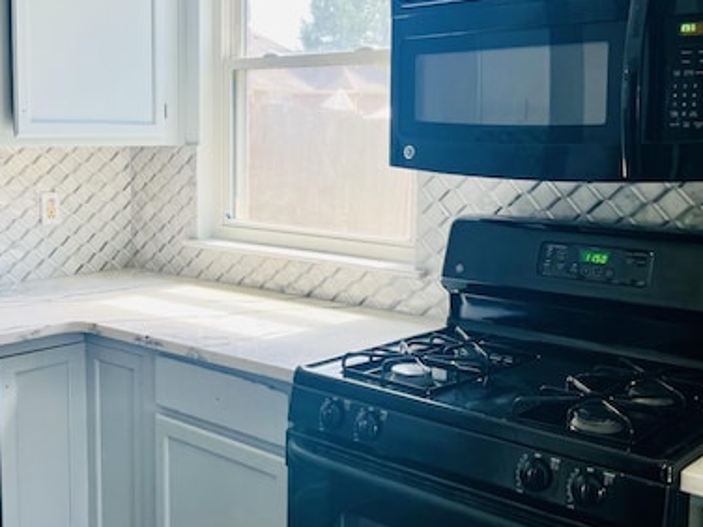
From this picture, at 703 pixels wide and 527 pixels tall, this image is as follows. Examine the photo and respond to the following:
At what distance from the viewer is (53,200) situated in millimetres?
2894

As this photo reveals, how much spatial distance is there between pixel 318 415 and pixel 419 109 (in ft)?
2.19

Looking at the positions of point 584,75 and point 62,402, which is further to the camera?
point 62,402

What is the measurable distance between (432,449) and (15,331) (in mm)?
1128

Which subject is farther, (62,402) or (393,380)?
(62,402)

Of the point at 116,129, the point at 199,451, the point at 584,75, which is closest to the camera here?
the point at 584,75

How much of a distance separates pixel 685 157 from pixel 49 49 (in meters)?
1.71

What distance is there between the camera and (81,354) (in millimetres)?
2400

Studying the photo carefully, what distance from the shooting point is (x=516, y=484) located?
4.81ft

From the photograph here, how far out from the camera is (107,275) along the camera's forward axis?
3007 mm

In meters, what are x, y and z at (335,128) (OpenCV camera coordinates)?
(-0.05, -0.40, 2.68)

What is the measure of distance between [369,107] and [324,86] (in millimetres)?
186

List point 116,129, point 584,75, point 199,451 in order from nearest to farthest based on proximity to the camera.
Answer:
1. point 584,75
2. point 199,451
3. point 116,129

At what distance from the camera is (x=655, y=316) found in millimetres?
1881

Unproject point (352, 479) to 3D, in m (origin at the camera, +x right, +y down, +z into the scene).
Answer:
(0.00, 0.39, 1.67)

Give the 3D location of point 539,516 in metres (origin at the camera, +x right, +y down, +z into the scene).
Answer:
(0.29, 0.39, 1.45)

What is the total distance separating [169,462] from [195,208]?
100 centimetres

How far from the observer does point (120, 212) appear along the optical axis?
10.3ft

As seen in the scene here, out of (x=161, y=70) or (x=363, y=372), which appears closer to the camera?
(x=363, y=372)

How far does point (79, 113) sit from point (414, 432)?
1.51 meters

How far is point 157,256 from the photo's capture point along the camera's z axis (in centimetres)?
311

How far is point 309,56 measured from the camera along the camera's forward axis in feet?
8.89

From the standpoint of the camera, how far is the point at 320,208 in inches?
108
